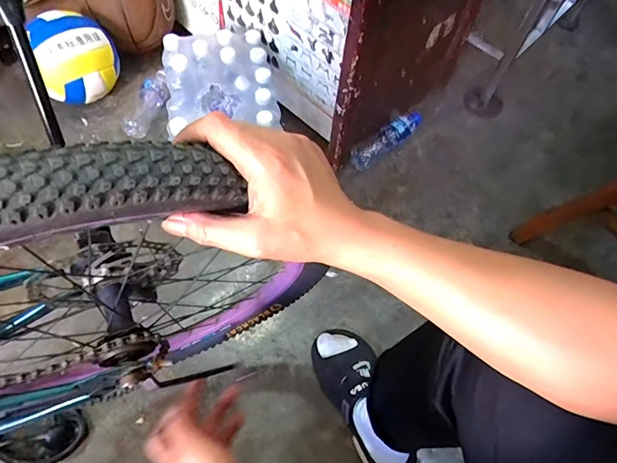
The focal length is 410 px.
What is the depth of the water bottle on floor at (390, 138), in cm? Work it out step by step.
Endpoints: (351, 164), (420, 115)
Actual size ~ 21.5 cm
Size in the image = sqrt((420 - 351)**2 + (164 - 115)**2) = 85 px
Depth = focal length * actual size / size in the image = 410 * 21.5 / 85 = 103.7 cm
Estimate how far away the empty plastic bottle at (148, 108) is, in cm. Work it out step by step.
Endpoints: (165, 73), (128, 136)
Actual size ~ 18.6 cm
Size in the image = sqrt((165 - 128)**2 + (136 - 73)**2) = 73 px
Depth = focal length * actual size / size in the image = 410 * 18.6 / 73 = 104.5 cm
